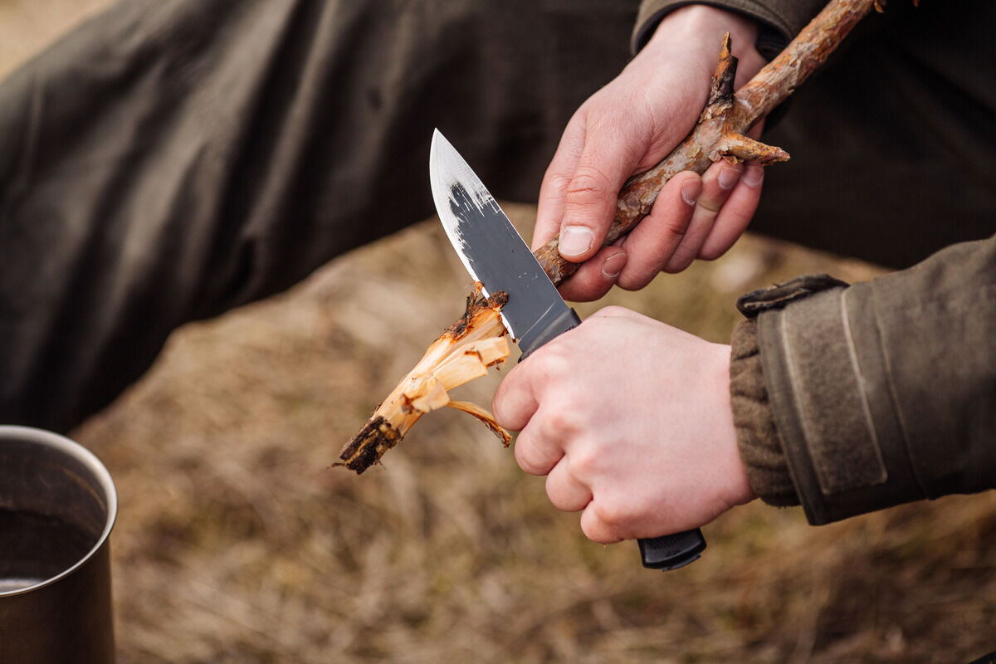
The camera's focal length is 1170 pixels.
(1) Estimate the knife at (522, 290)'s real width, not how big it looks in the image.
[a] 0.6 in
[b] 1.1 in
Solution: b
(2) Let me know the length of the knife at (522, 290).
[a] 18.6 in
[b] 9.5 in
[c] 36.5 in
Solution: b
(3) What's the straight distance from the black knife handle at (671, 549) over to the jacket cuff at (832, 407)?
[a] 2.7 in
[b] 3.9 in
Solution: b
